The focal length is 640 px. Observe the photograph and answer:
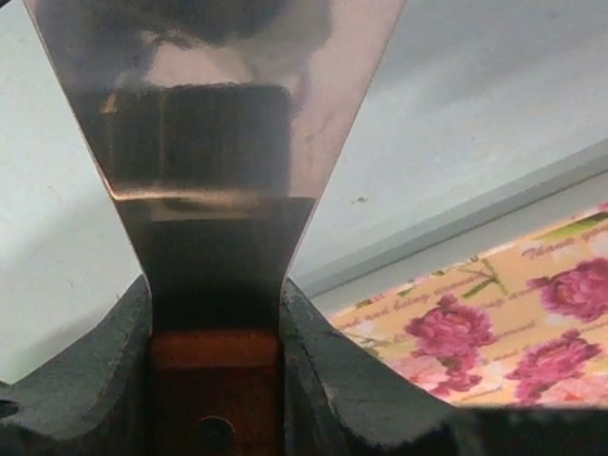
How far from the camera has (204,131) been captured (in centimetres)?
8.9

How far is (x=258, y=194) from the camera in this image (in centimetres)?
9.8

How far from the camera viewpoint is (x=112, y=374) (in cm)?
8.5

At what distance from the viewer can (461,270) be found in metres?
0.221

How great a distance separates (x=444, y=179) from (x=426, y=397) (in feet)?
0.392

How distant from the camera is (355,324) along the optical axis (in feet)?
0.790

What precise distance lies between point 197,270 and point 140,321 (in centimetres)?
1.4

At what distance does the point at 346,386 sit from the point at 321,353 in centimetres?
1.3

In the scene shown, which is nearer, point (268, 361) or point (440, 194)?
point (268, 361)

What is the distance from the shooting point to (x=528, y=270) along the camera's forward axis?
225mm

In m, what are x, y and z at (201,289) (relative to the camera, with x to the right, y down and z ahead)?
(-0.018, 0.011, 0.109)

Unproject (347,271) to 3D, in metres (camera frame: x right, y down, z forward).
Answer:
(0.014, 0.015, 0.224)

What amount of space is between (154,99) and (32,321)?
0.178 metres

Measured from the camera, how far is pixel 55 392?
0.077m

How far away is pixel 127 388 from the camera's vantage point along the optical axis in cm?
8.1

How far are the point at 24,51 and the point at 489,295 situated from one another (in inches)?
6.72

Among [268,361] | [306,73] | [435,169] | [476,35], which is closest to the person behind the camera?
[306,73]

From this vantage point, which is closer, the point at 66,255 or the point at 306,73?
the point at 306,73

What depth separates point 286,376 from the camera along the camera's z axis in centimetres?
10.3

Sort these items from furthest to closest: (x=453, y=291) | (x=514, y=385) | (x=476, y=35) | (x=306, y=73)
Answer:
(x=514, y=385), (x=453, y=291), (x=476, y=35), (x=306, y=73)

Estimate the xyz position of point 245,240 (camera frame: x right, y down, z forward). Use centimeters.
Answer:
(-1.0, 0.2, 10.3)

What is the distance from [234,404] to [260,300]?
0.72 inches
